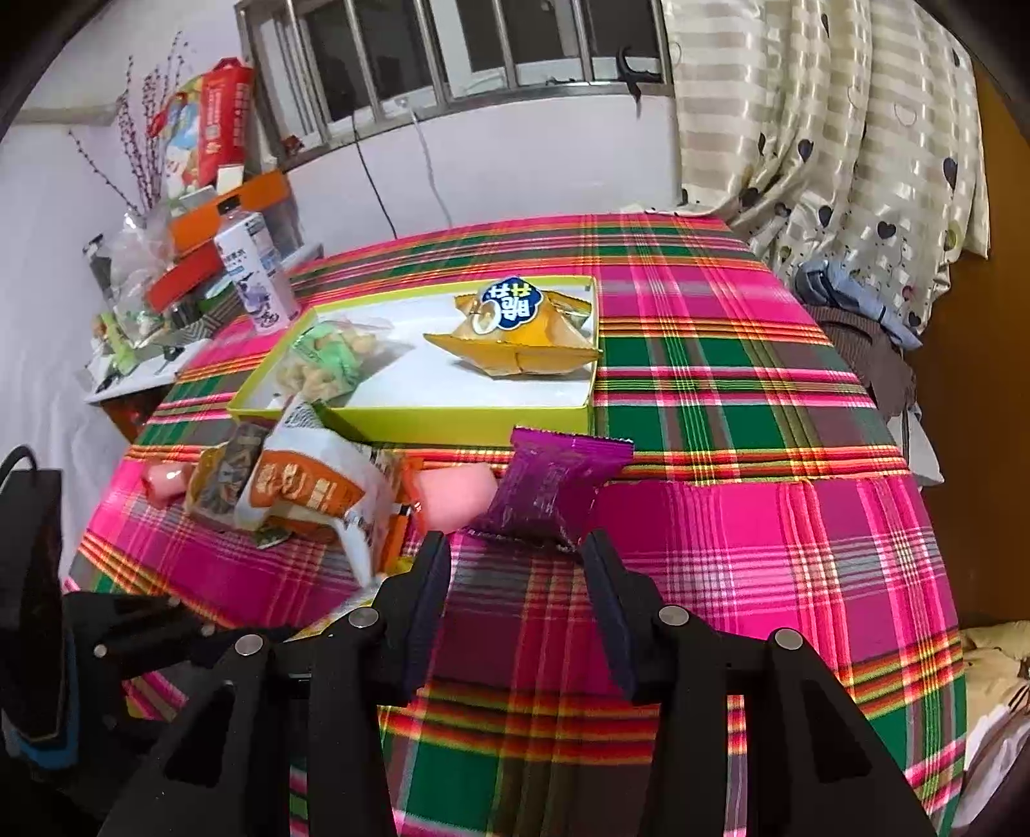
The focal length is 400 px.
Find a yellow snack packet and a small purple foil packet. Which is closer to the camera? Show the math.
Yellow snack packet: pixel (516, 326), depth ≈ 21.7 cm
Small purple foil packet: pixel (555, 475), depth ≈ 16.6 cm
Depths: 16.6 < 21.7
Answer: small purple foil packet
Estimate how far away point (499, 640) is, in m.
0.155
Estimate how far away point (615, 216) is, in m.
0.507
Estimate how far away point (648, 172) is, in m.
0.591
